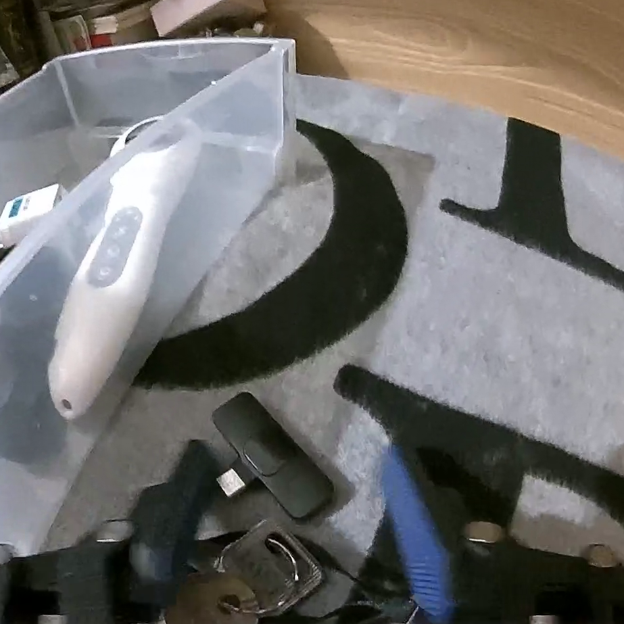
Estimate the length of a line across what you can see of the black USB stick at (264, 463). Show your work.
Actual size ≈ 2.5 cm
Opposite edges: (229, 496), (291, 439)
Apparent size = √((291 − 229)² + (496 − 439)²) = 84 px
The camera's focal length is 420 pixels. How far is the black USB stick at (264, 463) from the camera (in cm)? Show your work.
Depth = focal length × actual size ÷ apparent size = 420 × 2.5 ÷ 84 = 12.5 cm
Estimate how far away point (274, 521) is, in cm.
10.9
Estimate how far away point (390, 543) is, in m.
0.109
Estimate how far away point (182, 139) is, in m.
0.118
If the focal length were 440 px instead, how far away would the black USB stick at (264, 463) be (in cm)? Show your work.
Depth = focal length × actual size ÷ apparent size = 440 × 2.5 ÷ 84 = 13.1 cm
